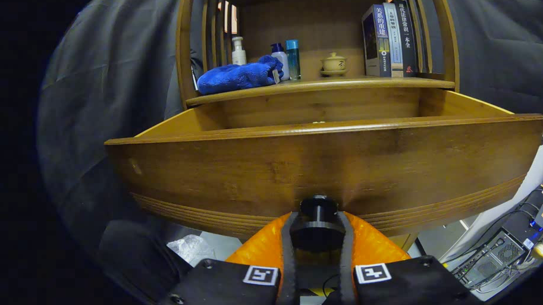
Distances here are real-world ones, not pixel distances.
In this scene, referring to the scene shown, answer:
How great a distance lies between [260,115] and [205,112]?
136 millimetres

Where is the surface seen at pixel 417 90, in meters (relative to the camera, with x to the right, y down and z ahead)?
(0.337, -0.167, 0.341)

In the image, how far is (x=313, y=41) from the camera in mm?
567

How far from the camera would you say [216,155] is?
0.150 metres

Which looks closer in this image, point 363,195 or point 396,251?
point 396,251

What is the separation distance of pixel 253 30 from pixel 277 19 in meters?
0.103

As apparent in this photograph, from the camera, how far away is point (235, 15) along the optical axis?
54.0 cm

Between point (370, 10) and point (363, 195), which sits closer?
point (363, 195)

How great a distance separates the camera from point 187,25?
1.042 feet

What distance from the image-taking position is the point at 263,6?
1.755ft

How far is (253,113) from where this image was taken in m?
0.473

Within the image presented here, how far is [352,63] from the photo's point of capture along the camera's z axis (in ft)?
1.872

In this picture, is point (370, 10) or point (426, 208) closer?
point (426, 208)

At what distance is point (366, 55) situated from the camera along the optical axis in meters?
0.501

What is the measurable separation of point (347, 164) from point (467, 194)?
0.453ft

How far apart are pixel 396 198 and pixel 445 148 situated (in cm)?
6.2

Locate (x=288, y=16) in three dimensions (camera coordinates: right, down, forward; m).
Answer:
(0.026, -0.555, 0.539)
